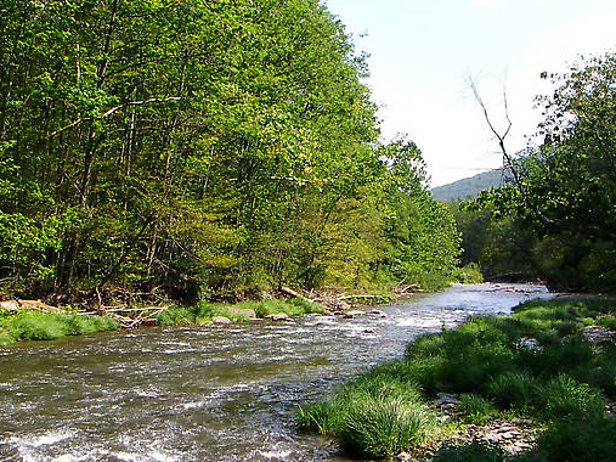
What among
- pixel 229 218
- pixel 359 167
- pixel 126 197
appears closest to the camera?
pixel 126 197

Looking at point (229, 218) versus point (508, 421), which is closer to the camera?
point (508, 421)

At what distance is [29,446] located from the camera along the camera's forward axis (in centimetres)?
737

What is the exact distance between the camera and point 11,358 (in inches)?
513

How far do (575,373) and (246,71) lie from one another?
17.3 m

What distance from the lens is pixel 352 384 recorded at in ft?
34.5

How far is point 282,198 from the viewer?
3231 centimetres

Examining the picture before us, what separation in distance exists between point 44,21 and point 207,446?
15132 millimetres

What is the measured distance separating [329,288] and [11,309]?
75.5ft

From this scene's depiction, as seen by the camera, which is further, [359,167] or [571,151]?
[359,167]

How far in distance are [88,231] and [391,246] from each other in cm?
3259

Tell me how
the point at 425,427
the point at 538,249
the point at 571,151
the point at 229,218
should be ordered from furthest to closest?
1. the point at 538,249
2. the point at 229,218
3. the point at 571,151
4. the point at 425,427

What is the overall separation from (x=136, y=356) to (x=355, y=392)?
6.77 metres

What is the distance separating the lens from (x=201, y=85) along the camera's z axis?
70.5ft

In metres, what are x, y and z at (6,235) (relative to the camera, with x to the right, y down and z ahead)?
(-8.76, 0.12, 16.68)

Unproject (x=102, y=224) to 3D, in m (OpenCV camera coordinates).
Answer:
(-7.19, -0.23, 20.24)

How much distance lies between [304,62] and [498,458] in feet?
89.2

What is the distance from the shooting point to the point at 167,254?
24.3 meters

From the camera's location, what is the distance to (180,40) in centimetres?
2086

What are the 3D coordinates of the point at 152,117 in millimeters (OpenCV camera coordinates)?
(-6180, -4495, 23101)

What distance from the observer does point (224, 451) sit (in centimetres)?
758

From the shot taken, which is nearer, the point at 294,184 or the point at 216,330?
the point at 216,330

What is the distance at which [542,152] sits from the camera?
16324mm
